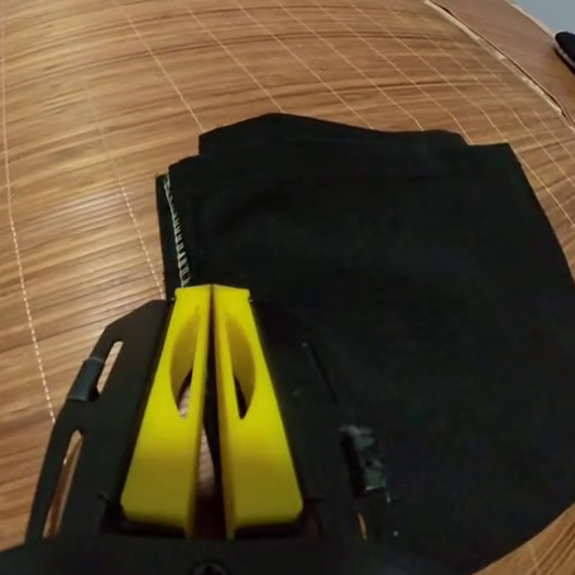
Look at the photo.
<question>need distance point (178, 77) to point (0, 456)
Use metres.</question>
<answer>0.387 metres</answer>
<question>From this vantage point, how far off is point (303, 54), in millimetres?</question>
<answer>412 millimetres</answer>
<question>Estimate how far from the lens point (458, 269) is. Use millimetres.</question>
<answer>304 millimetres</answer>
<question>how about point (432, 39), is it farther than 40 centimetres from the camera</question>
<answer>yep</answer>
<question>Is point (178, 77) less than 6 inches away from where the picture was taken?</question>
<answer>nope</answer>
